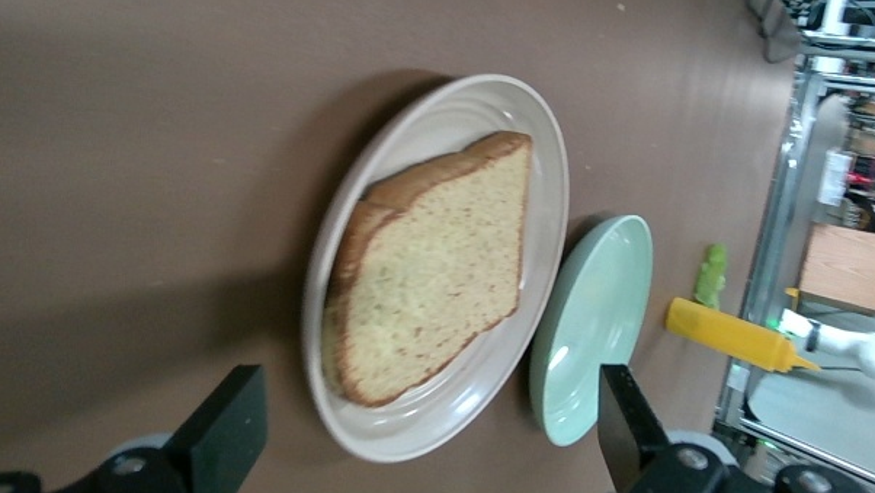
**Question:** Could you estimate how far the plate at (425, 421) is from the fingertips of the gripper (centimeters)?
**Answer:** approximately 16.4cm

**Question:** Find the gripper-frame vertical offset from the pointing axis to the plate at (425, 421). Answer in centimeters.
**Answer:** 9.1cm down

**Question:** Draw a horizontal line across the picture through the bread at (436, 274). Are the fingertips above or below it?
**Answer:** below

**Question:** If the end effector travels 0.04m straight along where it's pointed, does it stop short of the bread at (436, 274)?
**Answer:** yep

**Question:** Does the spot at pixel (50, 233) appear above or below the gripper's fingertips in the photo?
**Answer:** above

